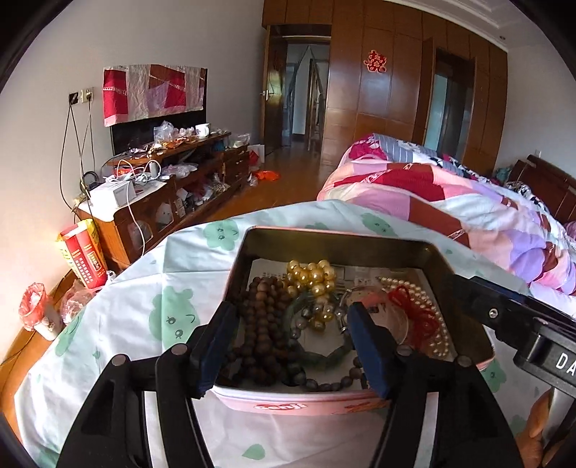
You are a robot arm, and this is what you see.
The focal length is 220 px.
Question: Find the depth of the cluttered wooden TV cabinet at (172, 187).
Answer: Roughly 1092 millimeters

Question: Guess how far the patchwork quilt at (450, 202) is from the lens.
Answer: Roughly 566 millimeters

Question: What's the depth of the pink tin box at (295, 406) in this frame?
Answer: Roughly 98 millimeters

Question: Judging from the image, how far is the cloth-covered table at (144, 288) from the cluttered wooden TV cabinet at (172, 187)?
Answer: Roughly 1119 millimeters

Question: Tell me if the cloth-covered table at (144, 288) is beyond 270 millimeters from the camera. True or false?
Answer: False

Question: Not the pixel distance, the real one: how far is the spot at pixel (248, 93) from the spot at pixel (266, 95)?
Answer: Roughly 443 millimeters

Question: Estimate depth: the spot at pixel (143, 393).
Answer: Roughly 58 millimeters

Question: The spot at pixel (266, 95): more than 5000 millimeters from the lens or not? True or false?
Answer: False

